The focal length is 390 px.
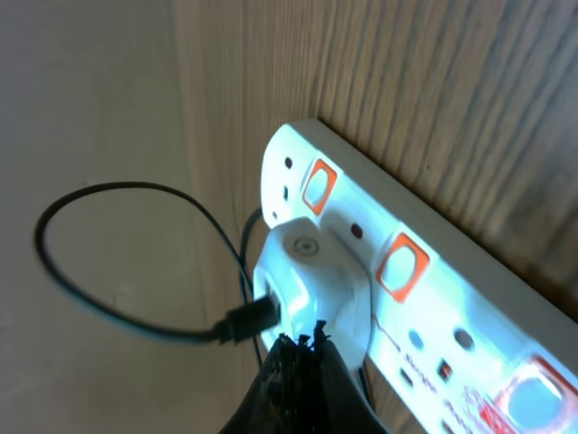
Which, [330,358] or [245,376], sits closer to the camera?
[330,358]

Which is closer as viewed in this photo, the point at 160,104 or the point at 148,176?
the point at 160,104

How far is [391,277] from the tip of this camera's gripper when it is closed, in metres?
0.057

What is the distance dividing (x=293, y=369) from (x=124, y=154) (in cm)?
43.9

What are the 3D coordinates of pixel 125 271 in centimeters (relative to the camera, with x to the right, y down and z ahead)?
(-23.0, 7.8, 56.8)

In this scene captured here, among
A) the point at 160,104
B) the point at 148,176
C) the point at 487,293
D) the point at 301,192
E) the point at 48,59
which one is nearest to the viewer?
the point at 487,293

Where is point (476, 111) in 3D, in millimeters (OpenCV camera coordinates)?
(61, -34, 122)

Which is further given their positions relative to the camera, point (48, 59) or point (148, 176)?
point (148, 176)

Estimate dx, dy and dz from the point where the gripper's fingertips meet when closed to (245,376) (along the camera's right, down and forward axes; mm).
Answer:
(-61, 171, 413)

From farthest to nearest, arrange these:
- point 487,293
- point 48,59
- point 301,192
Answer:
point 48,59, point 301,192, point 487,293

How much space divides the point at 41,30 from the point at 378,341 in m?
0.384

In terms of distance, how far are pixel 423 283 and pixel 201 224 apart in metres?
0.414

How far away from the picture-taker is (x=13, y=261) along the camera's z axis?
0.480 meters

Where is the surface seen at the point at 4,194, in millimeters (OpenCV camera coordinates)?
(-299, -23, 427)

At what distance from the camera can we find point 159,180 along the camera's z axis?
0.499m

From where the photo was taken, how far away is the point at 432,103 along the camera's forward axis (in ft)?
0.449

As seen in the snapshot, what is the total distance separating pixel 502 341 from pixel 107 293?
57.5 cm

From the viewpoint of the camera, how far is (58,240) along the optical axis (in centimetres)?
49.0

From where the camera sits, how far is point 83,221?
1.602 feet

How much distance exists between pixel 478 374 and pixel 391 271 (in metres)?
0.043

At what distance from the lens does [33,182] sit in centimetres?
43.2

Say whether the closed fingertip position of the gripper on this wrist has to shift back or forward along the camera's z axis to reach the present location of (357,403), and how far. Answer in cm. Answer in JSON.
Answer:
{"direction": "back", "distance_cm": 3.3}

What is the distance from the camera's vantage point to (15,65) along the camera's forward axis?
36.0 centimetres

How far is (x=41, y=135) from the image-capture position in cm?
40.6

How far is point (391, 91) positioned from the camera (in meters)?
0.153

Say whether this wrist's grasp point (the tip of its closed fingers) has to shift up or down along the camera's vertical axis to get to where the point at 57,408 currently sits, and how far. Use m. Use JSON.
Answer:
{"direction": "down", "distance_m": 0.292}

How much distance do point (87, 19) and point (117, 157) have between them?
0.479 ft
